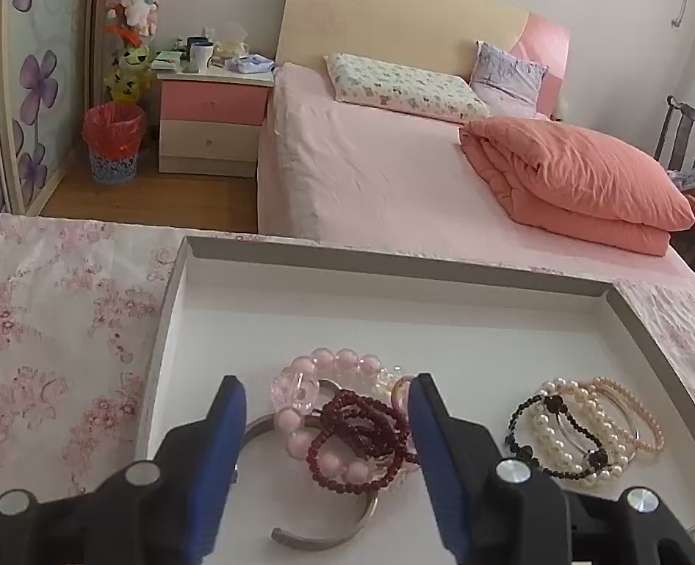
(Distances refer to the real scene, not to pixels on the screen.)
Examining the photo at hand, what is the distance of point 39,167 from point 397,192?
1.320 metres

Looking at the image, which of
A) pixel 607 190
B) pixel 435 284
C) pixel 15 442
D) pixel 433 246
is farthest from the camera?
pixel 607 190

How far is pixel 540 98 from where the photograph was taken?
2.097 metres

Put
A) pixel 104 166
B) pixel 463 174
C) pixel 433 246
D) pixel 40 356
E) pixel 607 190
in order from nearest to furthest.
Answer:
pixel 40 356, pixel 433 246, pixel 607 190, pixel 463 174, pixel 104 166

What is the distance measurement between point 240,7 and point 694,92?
285.6cm

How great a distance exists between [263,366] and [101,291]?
113 mm

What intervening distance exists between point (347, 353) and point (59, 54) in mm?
1809

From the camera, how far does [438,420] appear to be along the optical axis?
0.096m

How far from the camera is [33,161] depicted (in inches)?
51.41

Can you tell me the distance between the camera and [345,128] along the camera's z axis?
1.397 m

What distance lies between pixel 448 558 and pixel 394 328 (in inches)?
5.60

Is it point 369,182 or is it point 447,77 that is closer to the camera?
point 369,182

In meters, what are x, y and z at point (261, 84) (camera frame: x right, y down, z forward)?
(-0.334, -0.777, 1.633)

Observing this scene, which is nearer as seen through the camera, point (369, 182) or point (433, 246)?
point (433, 246)

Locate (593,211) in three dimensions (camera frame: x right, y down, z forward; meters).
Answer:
(0.681, -0.192, 1.108)

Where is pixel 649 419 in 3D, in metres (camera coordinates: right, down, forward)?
(0.213, 0.096, 0.255)

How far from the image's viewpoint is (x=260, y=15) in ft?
5.759

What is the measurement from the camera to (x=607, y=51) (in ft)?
6.874

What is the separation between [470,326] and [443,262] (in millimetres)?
46

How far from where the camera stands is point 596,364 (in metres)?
0.293

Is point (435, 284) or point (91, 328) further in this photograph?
point (435, 284)

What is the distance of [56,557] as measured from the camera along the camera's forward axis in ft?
0.191

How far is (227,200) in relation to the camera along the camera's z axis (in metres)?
1.721
